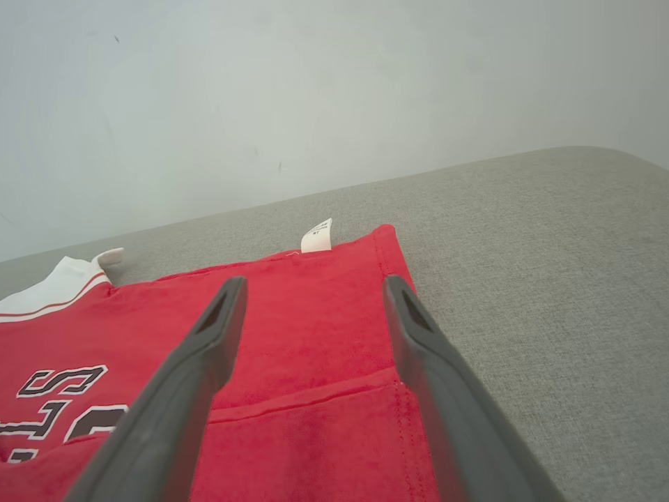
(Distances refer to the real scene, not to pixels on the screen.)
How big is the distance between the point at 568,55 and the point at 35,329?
724mm

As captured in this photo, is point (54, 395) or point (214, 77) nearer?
point (54, 395)

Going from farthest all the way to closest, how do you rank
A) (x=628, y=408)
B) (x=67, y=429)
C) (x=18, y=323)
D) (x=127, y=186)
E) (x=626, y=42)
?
1. (x=127, y=186)
2. (x=626, y=42)
3. (x=18, y=323)
4. (x=67, y=429)
5. (x=628, y=408)

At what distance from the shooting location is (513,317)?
0.208 meters

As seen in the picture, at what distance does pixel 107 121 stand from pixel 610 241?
674mm

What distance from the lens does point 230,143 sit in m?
0.561

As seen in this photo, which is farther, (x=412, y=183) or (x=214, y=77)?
(x=214, y=77)

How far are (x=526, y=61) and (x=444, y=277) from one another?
1.431 feet

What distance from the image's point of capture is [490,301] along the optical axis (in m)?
0.221

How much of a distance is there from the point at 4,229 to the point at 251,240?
0.645m

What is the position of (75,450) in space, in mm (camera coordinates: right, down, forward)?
(-145, 112, 183)

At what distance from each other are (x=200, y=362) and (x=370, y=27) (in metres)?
0.527

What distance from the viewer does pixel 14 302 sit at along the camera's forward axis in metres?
0.324

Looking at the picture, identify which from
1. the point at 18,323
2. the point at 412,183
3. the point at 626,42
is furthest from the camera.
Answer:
the point at 626,42

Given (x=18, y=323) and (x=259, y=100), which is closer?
(x=18, y=323)

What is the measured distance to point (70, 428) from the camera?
0.200 metres

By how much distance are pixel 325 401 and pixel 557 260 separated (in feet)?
0.612

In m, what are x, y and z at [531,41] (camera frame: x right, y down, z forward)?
(0.280, -0.298, 0.479)

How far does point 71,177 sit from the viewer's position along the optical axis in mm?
590

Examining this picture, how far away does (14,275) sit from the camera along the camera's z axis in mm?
419

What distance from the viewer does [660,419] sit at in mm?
150

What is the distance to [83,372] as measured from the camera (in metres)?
0.234

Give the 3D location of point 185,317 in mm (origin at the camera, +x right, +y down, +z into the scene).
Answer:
(-113, 51, 258)
